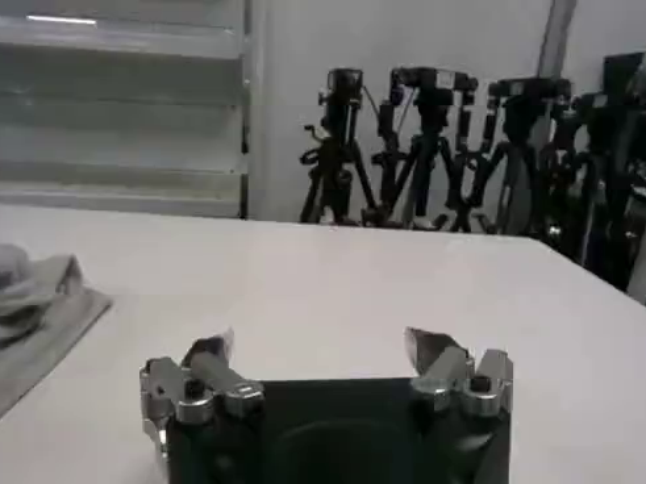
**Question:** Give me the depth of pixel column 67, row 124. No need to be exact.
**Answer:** 1.3 m

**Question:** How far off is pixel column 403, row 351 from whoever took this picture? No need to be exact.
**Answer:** 0.4 m

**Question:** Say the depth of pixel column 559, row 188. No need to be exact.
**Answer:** 1.3 m

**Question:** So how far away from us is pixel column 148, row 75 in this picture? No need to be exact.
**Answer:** 1.3 m

